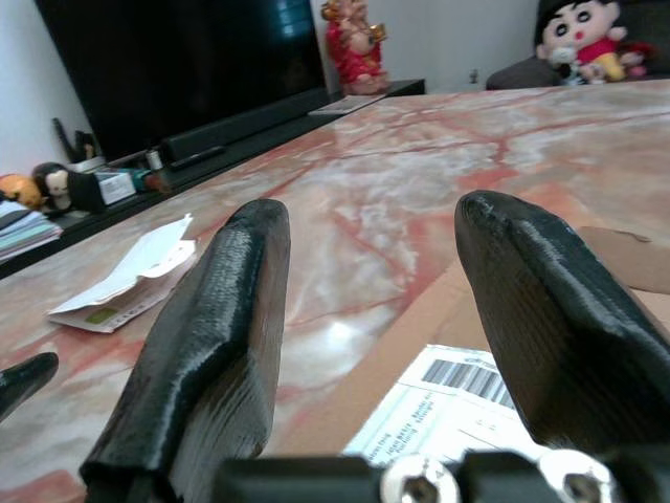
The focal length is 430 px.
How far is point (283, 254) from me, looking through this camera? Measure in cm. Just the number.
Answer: 8.7
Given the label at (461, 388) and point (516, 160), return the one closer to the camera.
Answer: label at (461, 388)
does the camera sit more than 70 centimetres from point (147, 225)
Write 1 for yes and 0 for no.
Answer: 0
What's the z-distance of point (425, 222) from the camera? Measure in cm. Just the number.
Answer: 36.9
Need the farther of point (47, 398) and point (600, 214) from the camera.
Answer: point (600, 214)
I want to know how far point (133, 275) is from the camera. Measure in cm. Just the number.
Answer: 32.8
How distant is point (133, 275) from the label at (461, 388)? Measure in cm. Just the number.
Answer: 25.5
